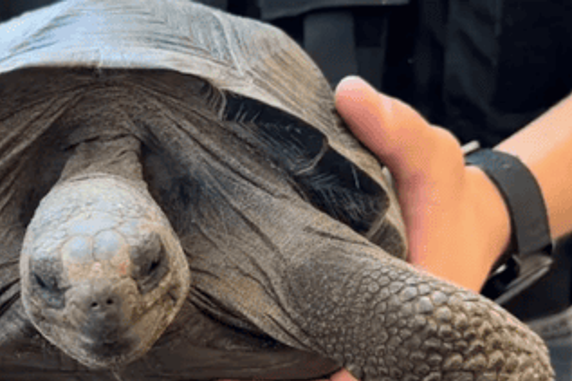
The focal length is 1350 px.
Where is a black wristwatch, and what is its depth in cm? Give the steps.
Position in the image: (522, 223)
Edge pixels: (507, 154), (524, 289)
Span in pixels = √((524 - 507)² + (289 - 154)²) = 136 px
True span ≈ 6.3 cm
Depth = focal length × true span / span in pixels = 1350 × 6.3 / 136 = 62.5 cm
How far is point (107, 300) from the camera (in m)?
0.506
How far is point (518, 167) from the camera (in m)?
0.624
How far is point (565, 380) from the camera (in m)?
0.699
